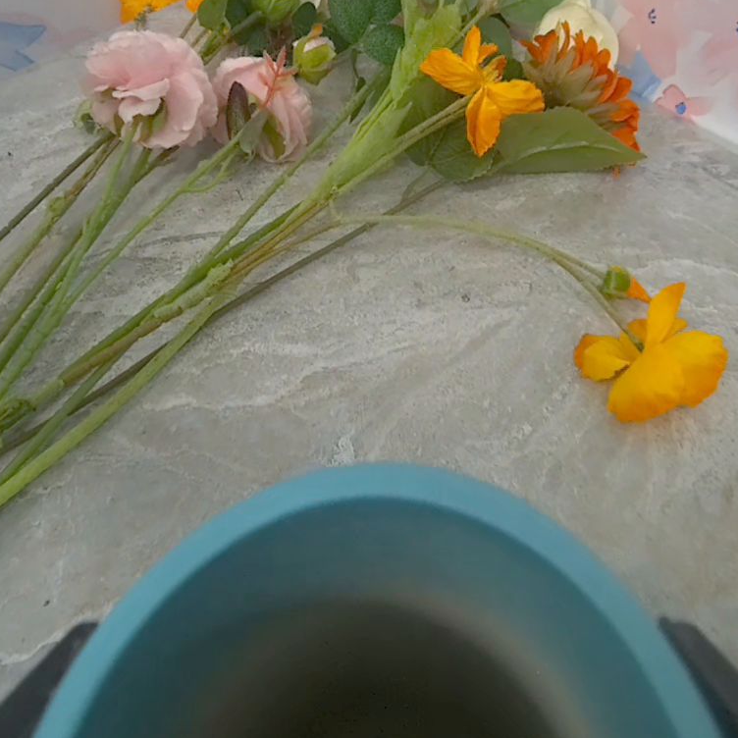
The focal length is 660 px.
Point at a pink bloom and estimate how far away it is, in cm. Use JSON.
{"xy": [147, 79], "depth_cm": 39.1}
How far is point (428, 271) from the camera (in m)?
0.394
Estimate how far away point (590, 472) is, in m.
0.312
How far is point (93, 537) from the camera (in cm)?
30.1
